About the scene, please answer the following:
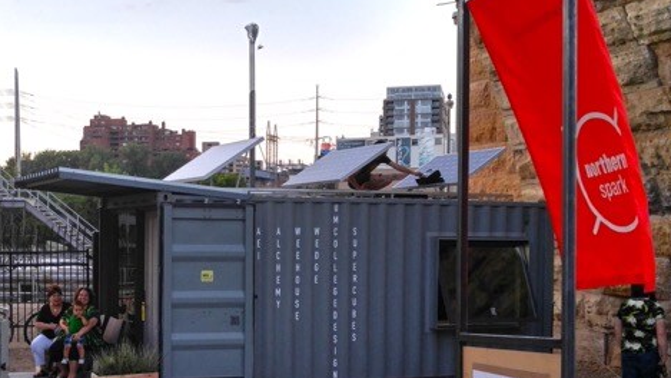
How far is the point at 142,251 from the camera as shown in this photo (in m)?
12.4

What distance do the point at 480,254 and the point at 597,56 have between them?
7.82 metres

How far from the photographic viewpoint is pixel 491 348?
5617mm

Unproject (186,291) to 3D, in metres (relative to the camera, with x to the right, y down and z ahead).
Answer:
(-1.74, 1.19, 11.24)

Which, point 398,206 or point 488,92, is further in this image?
point 488,92

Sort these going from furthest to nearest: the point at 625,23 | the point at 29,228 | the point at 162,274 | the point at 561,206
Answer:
the point at 29,228, the point at 625,23, the point at 162,274, the point at 561,206

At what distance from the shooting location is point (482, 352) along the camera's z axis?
569 cm

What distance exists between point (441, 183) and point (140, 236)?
13.5 feet

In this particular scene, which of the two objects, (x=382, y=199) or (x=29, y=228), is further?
(x=29, y=228)

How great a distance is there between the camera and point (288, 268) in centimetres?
1174

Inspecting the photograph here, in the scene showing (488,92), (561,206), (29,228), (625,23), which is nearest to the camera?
(561,206)

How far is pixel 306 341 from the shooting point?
1177cm

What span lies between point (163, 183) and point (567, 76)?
272 inches

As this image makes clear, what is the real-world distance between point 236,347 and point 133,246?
2.25 meters

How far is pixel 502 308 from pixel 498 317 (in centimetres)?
15

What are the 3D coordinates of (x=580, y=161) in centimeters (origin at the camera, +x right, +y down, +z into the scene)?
(133, -15, 530)

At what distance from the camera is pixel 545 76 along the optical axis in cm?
540

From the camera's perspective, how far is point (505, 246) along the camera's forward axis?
1297 cm

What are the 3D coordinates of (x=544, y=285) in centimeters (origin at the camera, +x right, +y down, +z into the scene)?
(283, 131, 1315)

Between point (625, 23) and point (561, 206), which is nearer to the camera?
point (561, 206)

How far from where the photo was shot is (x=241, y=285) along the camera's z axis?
1147 cm

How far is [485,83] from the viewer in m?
18.4

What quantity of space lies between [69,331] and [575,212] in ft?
26.9
